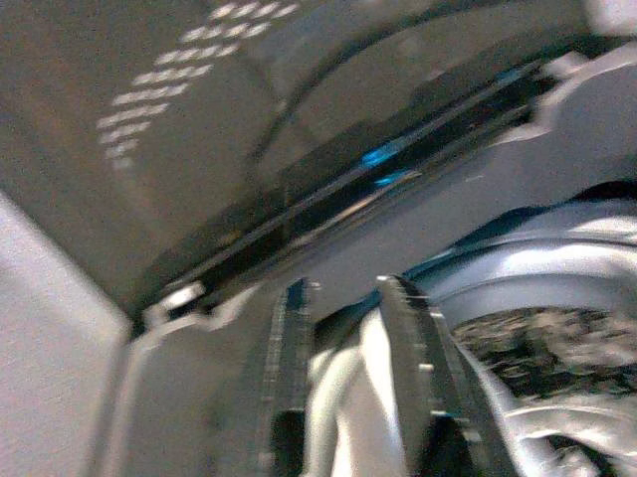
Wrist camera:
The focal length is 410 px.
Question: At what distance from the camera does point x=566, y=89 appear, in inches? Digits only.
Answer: 11.0

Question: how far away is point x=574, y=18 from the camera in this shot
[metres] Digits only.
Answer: 0.277

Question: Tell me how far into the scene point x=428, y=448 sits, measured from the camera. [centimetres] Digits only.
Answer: 7.0

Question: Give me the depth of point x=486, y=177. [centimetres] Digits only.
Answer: 31.9

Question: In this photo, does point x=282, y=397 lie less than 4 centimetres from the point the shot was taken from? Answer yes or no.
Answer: No.

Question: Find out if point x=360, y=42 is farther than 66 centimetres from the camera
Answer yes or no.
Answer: No.

